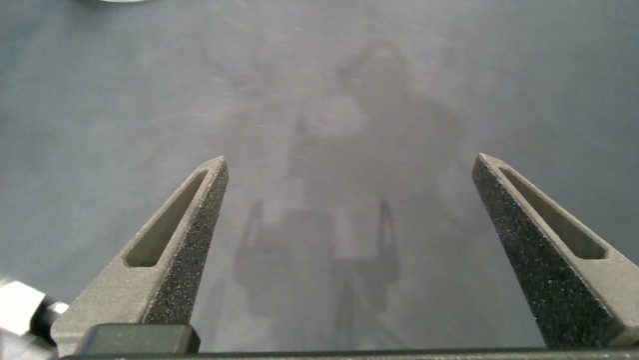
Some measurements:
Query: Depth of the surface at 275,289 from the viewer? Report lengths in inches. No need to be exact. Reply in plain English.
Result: Relative to the camera, the surface at 275,289 sits at a depth of 10 in.
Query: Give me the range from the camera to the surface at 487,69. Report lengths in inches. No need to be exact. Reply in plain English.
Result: Relative to the camera, the surface at 487,69 sits at a depth of 11 in.
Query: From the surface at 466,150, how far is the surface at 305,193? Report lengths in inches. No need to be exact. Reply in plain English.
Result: The distance separating the surface at 466,150 and the surface at 305,193 is roughly 6 in.
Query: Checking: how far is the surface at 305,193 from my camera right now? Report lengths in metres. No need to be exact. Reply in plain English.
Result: The distance from the camera to the surface at 305,193 is 0.26 m.
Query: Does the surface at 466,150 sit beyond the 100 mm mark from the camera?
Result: Yes.
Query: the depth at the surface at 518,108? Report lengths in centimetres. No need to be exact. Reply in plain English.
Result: In camera coordinates, the surface at 518,108 has a depth of 28 cm.
